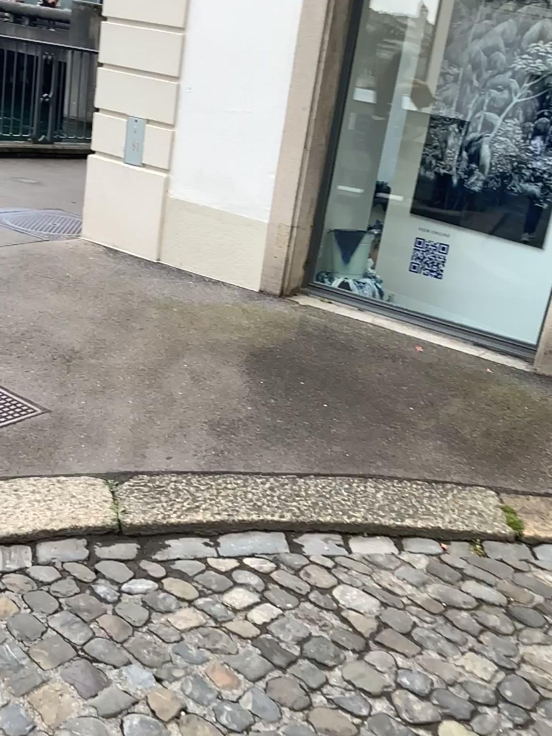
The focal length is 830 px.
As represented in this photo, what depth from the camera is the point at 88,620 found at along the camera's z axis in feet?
7.06

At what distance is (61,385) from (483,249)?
97.1 inches

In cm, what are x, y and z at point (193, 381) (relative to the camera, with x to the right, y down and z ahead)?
(-36, 6, 362)

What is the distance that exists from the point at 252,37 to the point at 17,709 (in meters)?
3.88

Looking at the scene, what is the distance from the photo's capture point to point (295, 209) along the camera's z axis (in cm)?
481

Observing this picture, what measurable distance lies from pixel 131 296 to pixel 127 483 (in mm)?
1987

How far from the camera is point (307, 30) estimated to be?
4.48m

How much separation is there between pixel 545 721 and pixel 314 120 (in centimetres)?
351

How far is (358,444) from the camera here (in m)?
3.28

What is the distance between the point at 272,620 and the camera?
225cm

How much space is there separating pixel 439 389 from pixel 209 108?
2.27 metres

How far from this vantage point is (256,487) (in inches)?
115

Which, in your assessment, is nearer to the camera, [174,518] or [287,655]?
[287,655]

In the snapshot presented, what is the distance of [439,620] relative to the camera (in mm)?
2346

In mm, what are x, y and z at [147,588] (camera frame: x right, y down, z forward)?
(-355, 607, 2311)

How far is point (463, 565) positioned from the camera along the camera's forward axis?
8.61 feet

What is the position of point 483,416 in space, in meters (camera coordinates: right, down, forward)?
(0.91, 0.22, 3.66)

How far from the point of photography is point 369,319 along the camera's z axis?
185 inches

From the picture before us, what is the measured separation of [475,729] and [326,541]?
0.83 metres
